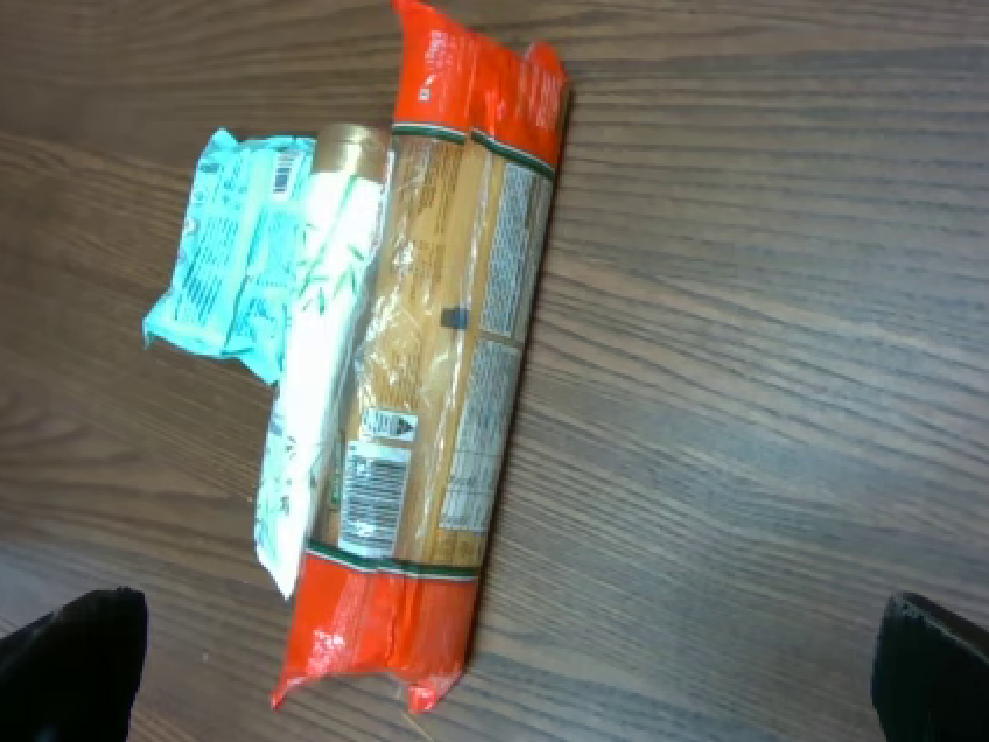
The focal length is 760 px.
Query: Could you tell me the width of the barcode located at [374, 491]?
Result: 2 centimeters
